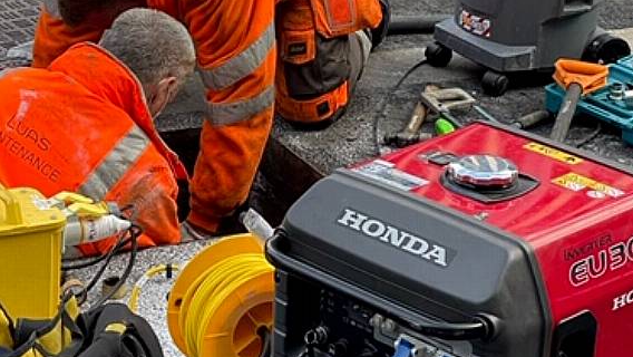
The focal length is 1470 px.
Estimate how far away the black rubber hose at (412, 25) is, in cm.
598.8
